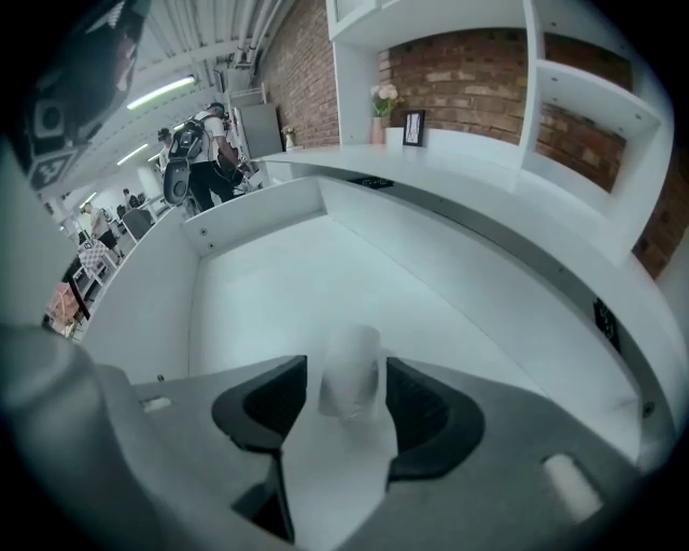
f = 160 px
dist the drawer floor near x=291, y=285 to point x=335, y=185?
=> 18.4 centimetres
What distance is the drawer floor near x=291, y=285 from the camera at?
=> 19.5 centimetres
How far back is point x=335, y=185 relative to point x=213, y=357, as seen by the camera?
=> 12.8 centimetres
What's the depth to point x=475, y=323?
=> 13.9 centimetres
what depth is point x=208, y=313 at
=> 16.8 centimetres
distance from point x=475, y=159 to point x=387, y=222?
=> 58.0 centimetres
